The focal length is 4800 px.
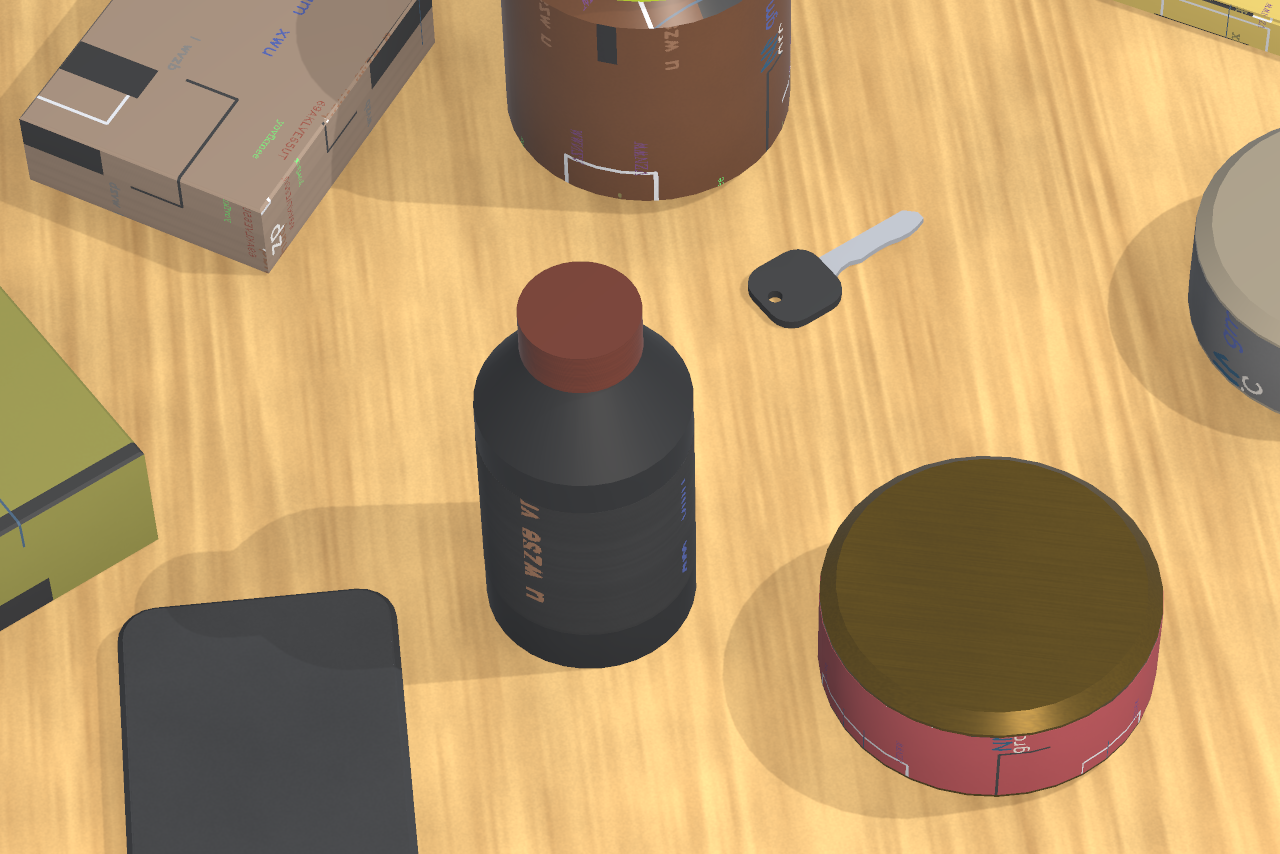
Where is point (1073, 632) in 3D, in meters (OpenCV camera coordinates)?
(0.106, 0.050, 1.173)

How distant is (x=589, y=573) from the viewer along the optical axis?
1179 mm

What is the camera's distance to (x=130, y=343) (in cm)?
127.8

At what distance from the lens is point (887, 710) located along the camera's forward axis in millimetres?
1168

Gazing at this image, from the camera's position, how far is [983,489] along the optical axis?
120.0 centimetres

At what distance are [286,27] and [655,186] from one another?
0.111 metres

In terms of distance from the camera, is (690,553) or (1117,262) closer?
(690,553)

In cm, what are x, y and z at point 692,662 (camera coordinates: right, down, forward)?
(1.3, 6.0, 121.2)

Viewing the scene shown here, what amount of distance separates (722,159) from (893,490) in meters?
0.134

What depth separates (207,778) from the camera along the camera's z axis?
3.883 feet

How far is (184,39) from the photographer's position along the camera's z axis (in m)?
1.309

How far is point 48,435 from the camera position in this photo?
3.977 ft

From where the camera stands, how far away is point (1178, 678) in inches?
47.50

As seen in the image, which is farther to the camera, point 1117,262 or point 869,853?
point 1117,262

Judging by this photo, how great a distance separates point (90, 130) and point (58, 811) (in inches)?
7.95

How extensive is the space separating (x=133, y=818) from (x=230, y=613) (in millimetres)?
65

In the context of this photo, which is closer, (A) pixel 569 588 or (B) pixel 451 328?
(A) pixel 569 588
